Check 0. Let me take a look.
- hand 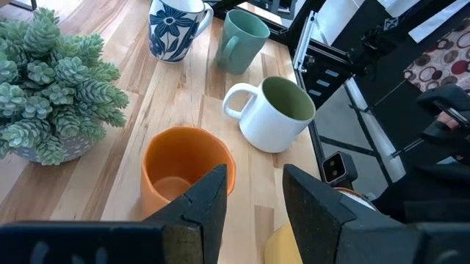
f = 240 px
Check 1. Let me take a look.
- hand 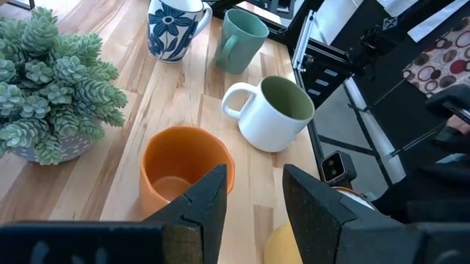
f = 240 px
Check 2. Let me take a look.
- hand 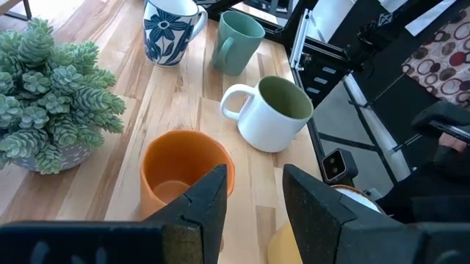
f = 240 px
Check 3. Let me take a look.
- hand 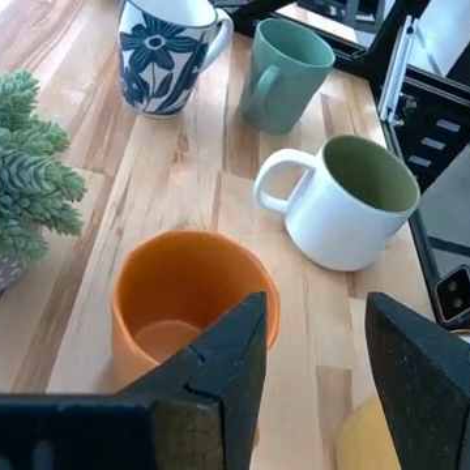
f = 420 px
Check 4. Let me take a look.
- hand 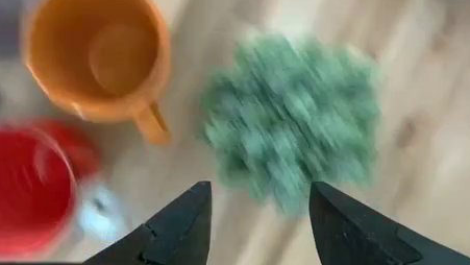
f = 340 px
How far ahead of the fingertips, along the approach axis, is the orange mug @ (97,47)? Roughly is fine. 21 centimetres
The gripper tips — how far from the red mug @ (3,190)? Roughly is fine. 23 centimetres
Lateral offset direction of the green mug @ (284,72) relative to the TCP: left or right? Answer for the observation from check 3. Left
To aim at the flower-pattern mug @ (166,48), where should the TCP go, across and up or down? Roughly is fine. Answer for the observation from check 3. 12 centimetres to the left; 9 centimetres up
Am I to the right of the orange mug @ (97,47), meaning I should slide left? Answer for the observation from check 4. Yes
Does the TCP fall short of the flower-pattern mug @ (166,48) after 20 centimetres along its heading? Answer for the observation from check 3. Yes
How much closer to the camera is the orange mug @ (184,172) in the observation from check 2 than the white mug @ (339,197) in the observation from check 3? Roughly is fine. 5 centimetres
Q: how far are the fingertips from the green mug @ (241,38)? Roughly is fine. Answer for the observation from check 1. 37 centimetres
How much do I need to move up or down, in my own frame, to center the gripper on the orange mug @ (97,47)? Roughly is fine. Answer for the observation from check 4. 3 centimetres up
